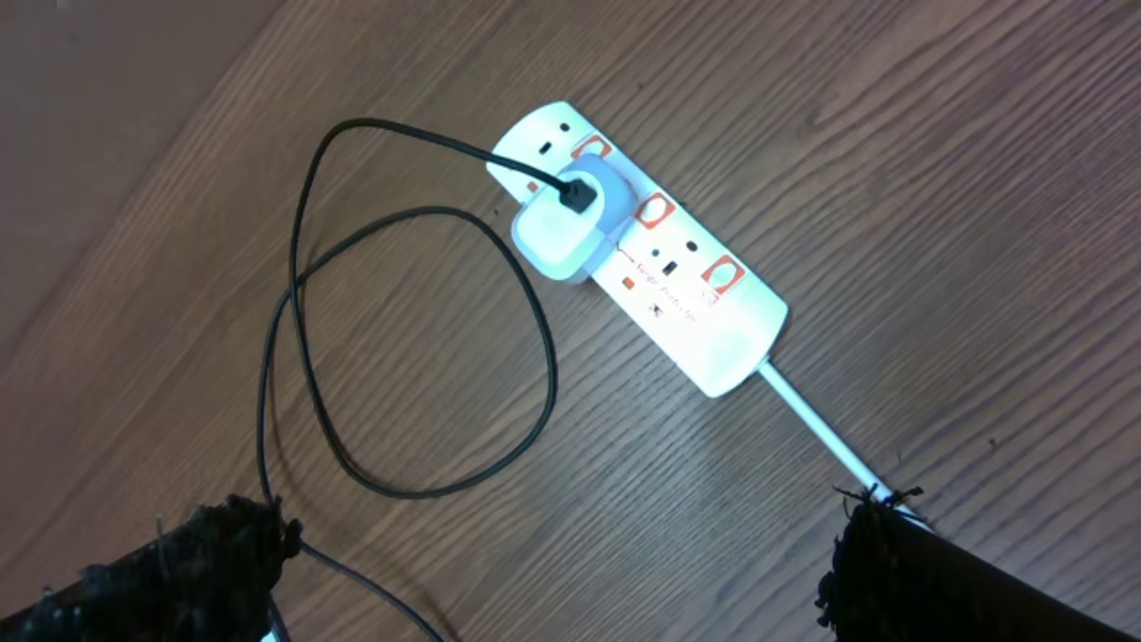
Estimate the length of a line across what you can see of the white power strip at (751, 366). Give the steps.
True span ~ 30.0 cm
Endpoints: (503, 139), (891, 494)
Span in pixels = sqrt((891 - 503)**2 + (494 - 139)**2) = 526 px
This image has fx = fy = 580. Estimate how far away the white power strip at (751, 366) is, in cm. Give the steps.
Depth = focal length * true span / span in pixels = 580 * 30.0 / 526 = 33.1 cm
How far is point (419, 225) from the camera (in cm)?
41.0
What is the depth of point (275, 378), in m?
0.442
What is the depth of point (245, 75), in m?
0.475
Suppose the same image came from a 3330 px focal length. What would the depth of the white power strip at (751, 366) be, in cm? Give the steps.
Depth = focal length * true span / span in pixels = 3330 * 30.0 / 526 = 189.9 cm
